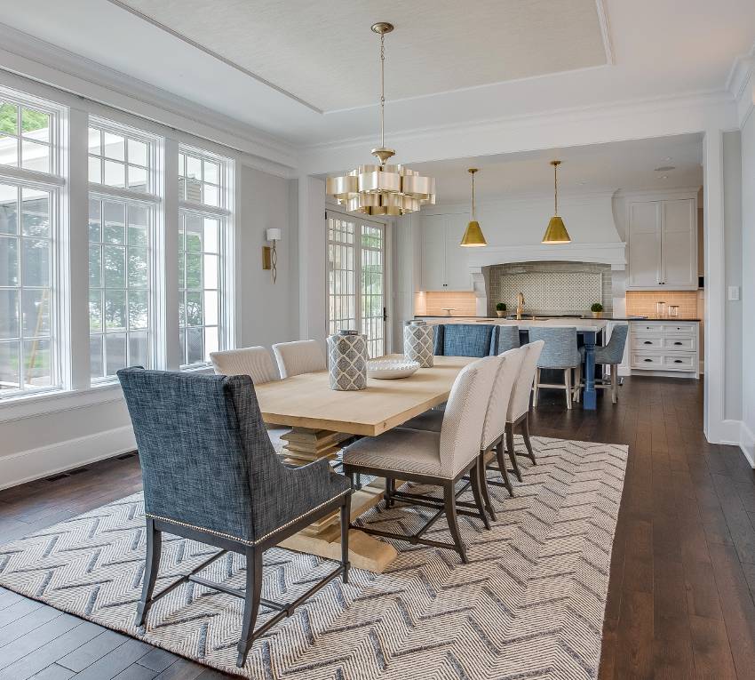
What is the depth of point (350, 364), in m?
2.87
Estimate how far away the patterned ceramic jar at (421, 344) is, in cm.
374.6
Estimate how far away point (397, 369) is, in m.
3.24
